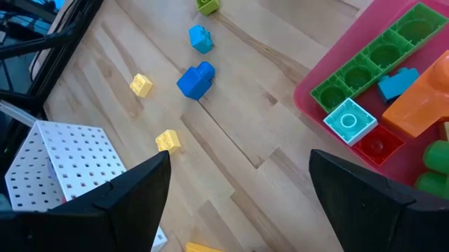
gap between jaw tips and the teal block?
approximately 0.15 m
